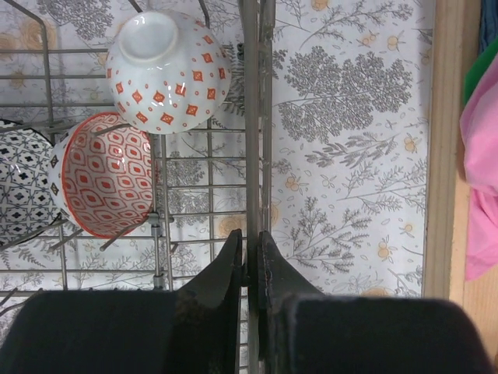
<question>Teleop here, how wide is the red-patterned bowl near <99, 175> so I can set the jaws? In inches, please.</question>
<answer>About 4 inches</answer>
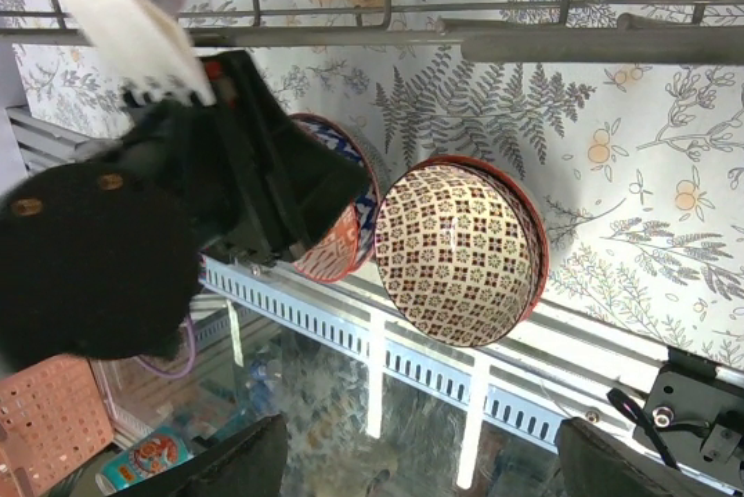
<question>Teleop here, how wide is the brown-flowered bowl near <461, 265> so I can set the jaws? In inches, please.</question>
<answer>About 5 inches</answer>
